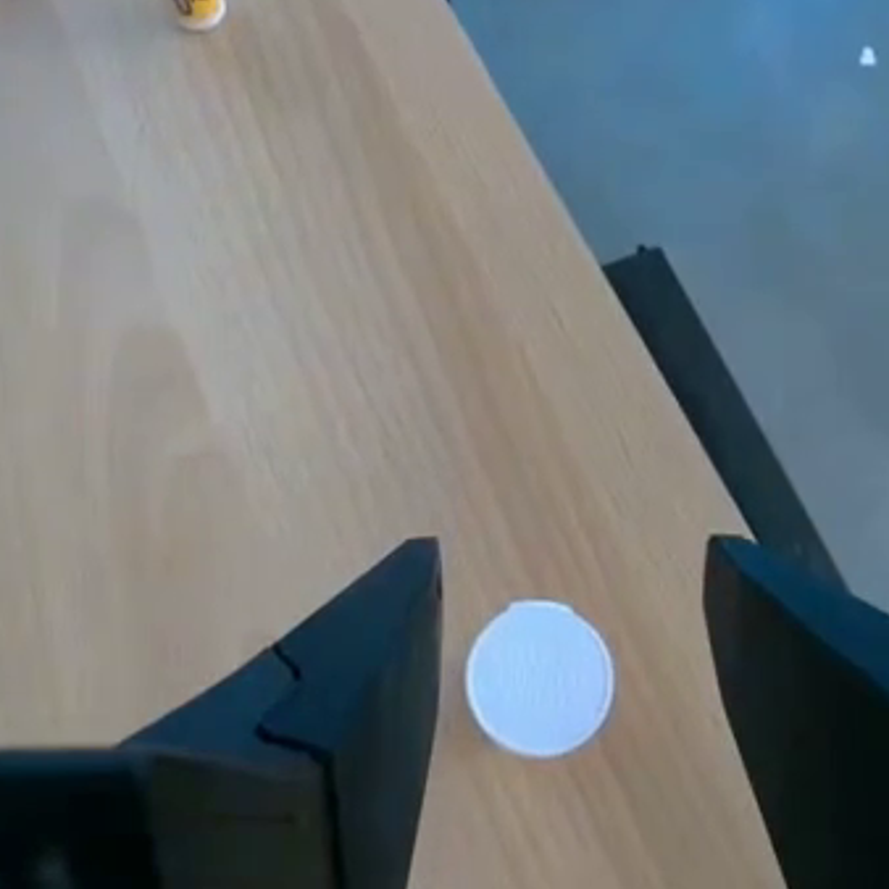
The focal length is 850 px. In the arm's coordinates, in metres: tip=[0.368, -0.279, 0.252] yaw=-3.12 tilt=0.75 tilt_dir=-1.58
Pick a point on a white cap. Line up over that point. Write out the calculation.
White cap: pixel (537, 661)
Spot straight below the gripper: (560, 629)
Gap right in the image ≈ -0.004 m
Gap up in the image ≈ -0.006 m
Image right, in the arm's axes = (cos(yaw), sin(yaw)) = (cos(-3.12), sin(-3.12)) = (-1.000, -0.022)
Image up, in the arm's axes = (-sin(yaw), cos(yaw)) = (0.022, -1.000)
Move = gap right × image right + gap up × image up = -0.004 × (-1.000, -0.022) + (-0.006) × (0.022, -1.000) = (0.004, 0.006) m
Goal = tip + move = (0.368, -0.279) + (0.004, 0.006) = (0.372, -0.273) m
Length of the move = √(0.004² + 0.006²) = 0.007 m
Lined up before moving (within 0.02 m)? 0.007 < 0.02, so yes
